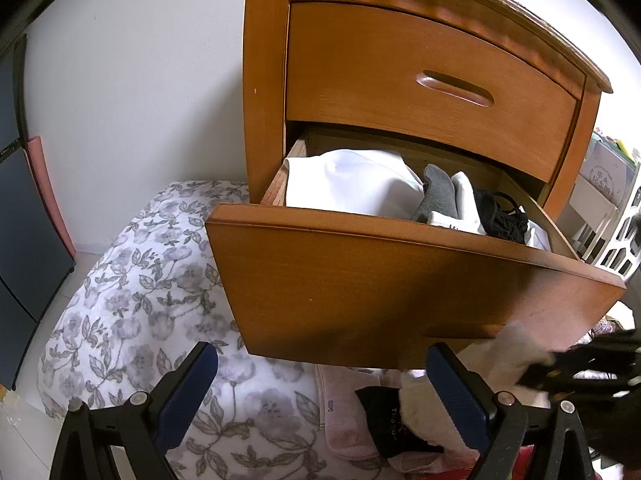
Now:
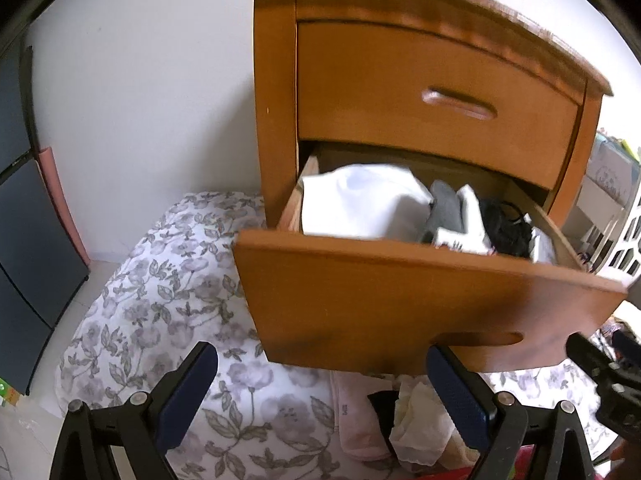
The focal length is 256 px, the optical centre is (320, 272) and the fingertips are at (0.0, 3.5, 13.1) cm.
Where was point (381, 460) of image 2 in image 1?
[369, 460]
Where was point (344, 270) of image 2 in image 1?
[329, 248]
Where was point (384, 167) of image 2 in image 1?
[375, 153]
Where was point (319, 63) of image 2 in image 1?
[311, 43]
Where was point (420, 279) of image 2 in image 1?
[413, 261]
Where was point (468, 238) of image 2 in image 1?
[463, 224]
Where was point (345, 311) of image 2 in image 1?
[330, 297]
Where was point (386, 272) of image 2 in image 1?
[376, 251]
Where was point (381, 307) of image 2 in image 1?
[370, 293]
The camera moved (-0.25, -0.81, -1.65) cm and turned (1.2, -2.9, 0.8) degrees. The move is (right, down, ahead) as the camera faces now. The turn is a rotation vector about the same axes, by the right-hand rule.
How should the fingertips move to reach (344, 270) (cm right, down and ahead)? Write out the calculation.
Same point in image 1: (329, 248)
Lens distortion: small
With the camera's turn undone = (329, 248) rotated by (-1.2, 2.9, -0.8) degrees = (342, 253)
Disparity in y = 253 - 270 = -17 px
Pixels from centre = 253 - 272 = -19 px
Depth = (focal length · move down - pixels from centre · move ahead) / disparity = (256 · (-0.81) - (-19) · (-1.65)) / (-17) = (-207.36 - 31.35) / (-17) = -238.71 / (-17) = 14.0 cm
Right of the camera = (x - centre x) · depth / focal length = (344 - 320) · 14.0 / 256 = 1.3 cm
Down from the camera = (y - centre y) · depth / focal length = (270 - 272) · 14.0 / 256 = -0.1 cm
From the fingertips = (right, down, depth) - fingertips = (1.3, -0.1, 14.0) - (0.0, 3.5, 13.1) = (1.3, -3.6, 0.9) cm
Is that point where the fingertips would close? no
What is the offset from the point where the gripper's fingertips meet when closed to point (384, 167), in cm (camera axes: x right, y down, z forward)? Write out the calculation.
Same point in image 1: (375, 153)
Lens distortion: too large to triangulate
Depth ≈ 31.4 cm
Right of the camera ≈ 8.6 cm
Down from the camera ≈ -14.0 cm
From the fingertips = (right, down, depth) - fingertips = (8.6, -14.0, 31.4) - (0.0, 3.5, 13.1) = (8.6, -17.5, 18.3) cm
Is that point where the fingertips would close? no
